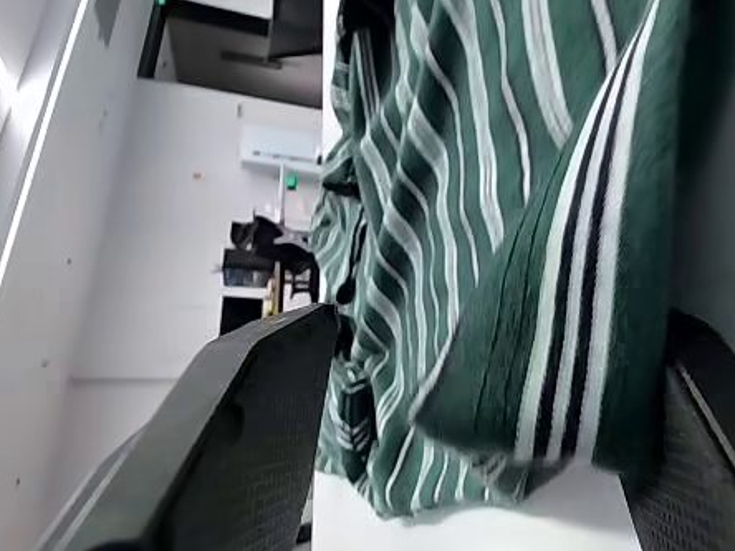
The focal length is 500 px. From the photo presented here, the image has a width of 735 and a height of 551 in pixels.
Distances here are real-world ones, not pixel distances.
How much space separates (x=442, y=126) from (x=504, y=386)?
0.13 metres

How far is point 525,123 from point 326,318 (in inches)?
2.80

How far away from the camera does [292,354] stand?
0.08 meters

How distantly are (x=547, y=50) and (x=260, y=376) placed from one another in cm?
9.4

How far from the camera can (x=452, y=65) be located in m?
0.17

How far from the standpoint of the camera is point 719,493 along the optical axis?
51 millimetres

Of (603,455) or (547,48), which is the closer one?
(603,455)

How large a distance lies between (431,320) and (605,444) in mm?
136

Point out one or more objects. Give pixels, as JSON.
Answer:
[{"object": "dark doorway", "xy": [220, 38]}]

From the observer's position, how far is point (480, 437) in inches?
3.05

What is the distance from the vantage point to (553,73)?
109 millimetres

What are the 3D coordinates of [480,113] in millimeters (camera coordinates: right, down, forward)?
(35, -49, 150)

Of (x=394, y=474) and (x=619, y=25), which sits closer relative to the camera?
(x=619, y=25)

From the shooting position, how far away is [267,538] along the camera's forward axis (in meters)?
0.07

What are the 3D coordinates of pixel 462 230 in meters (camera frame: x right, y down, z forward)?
(0.031, -0.015, 0.162)

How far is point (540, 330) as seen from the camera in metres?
0.07

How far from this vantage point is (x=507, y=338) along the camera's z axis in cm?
7.6

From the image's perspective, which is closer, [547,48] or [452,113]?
[547,48]
